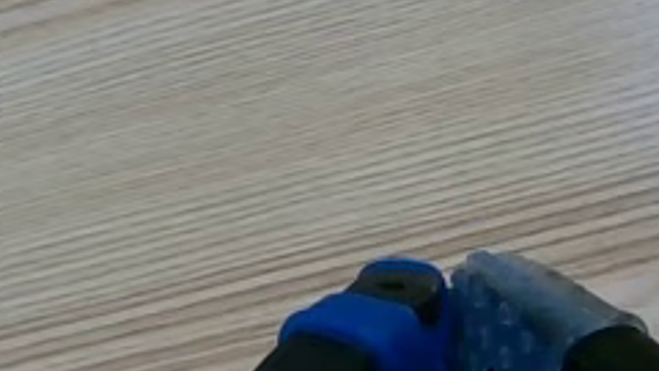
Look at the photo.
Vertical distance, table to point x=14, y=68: 0 centimetres.
